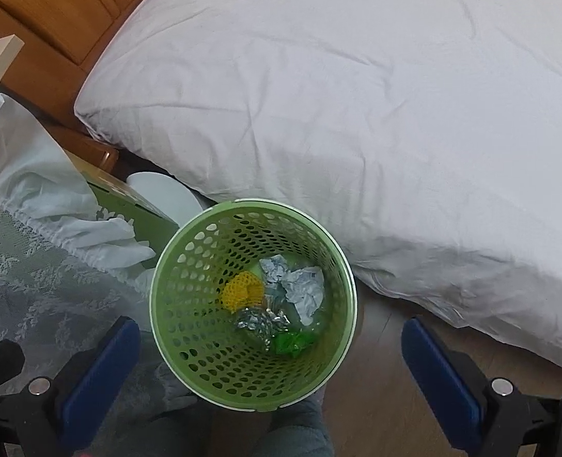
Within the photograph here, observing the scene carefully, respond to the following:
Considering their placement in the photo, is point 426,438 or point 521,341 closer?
point 521,341

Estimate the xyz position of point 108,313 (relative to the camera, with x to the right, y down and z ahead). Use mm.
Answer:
(-266, 132, 429)

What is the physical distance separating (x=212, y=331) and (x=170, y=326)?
0.116m

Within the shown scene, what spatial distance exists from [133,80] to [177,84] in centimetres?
12.1

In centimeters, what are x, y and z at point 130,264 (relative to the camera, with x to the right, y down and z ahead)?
(-19.7, 4.7, 38.4)

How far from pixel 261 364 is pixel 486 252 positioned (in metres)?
0.391

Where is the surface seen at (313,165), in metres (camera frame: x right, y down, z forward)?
(0.044, -0.084, 0.421)

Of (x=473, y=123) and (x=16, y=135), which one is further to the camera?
(x=473, y=123)

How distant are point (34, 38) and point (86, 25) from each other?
0.131 m

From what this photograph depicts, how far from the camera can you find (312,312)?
538 mm

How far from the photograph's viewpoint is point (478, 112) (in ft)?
1.273

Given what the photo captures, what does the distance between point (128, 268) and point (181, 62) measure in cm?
38.0

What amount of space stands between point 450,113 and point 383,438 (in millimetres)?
852

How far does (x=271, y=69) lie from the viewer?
1.535 feet

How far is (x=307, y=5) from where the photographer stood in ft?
1.621

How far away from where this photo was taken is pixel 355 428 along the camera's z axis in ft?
2.528

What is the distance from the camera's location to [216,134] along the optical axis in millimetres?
468

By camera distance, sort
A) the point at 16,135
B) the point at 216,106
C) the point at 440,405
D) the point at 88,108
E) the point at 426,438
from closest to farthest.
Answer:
the point at 440,405 < the point at 16,135 < the point at 216,106 < the point at 88,108 < the point at 426,438

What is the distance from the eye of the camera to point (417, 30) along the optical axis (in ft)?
1.447

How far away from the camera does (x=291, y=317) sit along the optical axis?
1.829ft

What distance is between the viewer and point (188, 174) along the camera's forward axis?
503 mm

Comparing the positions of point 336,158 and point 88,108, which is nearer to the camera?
point 336,158

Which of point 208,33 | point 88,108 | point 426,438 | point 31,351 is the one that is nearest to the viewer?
point 31,351
